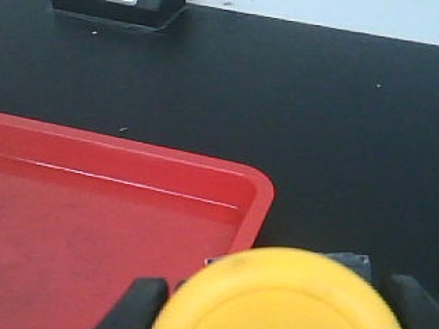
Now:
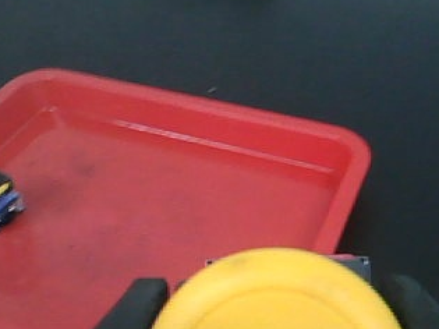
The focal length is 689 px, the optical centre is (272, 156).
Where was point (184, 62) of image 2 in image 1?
[95, 101]
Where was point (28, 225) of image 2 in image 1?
out of view
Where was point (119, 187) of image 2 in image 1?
[21, 223]
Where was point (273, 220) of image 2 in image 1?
[178, 256]
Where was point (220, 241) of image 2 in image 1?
[124, 277]
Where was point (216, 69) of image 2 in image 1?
[128, 109]
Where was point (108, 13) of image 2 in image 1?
[19, 52]
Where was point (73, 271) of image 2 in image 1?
out of view
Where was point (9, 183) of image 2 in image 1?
out of view
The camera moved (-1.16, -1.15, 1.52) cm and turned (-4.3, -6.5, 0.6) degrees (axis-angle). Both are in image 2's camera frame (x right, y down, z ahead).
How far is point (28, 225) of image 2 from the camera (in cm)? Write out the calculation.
Same point in image 1: out of view, so can't triangulate
Depth by eye ≈ 52.0 cm
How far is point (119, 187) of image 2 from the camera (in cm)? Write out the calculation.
Same point in image 1: (21, 223)
Lens distortion: small
Corrected for the turn = (21, 223) rotated by (4.3, 6.5, -0.6) degrees = (108, 172)
Parallax in y = 172 − 187 = -15 px
Pixels from centre = 172 − 156 = 16 px
Depth = (focal length × move down − pixels from centre × move ahead) ÷ parallax = (689 × (-1.15) − 16 × 1.52) ÷ (-15) = (-792.35 − 24.32) ÷ (-15) = -816.67 ÷ (-15) = 54.4 cm
